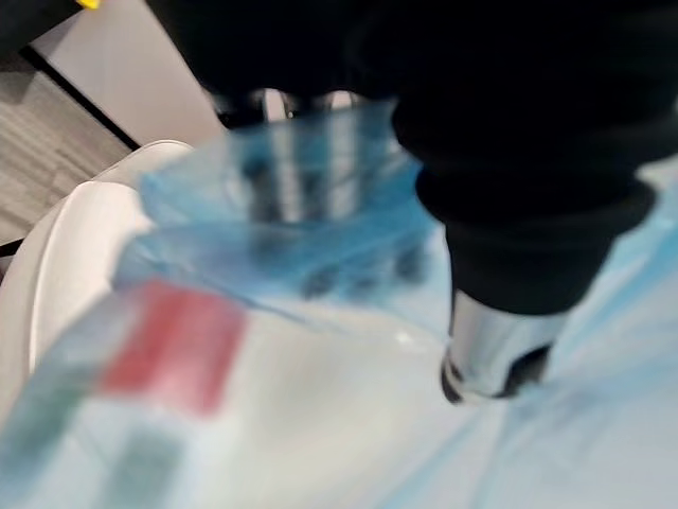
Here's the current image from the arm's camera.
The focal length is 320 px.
How far do you reckon the surface at (x=64, y=145) is from the surface at (x=453, y=393)? approximately 1.410 metres
Please give distance of the surface at (x=635, y=228) from the surface at (x=215, y=279). approximately 0.212 metres
Which is the far one, the surface at (x=453, y=393) or the surface at (x=313, y=287)? the surface at (x=313, y=287)
